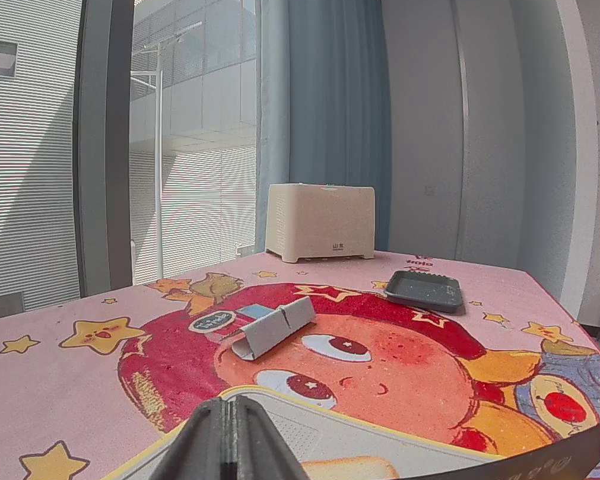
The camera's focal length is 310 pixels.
The depth of pixel (129, 54) is 23.3 inches.
Checking pixel (180, 116) against pixel (3, 247), the farther from the camera turns out to be pixel (180, 116).
From the lens, pixel (120, 68) is about 22.5 inches away.
The distance between the lens and pixel (2, 417) is 4.5 inches.
The camera depth at pixel (112, 387) is 7.0 inches.
Relative to the camera, pixel (452, 255) sits at a depth of 99.8 inches.
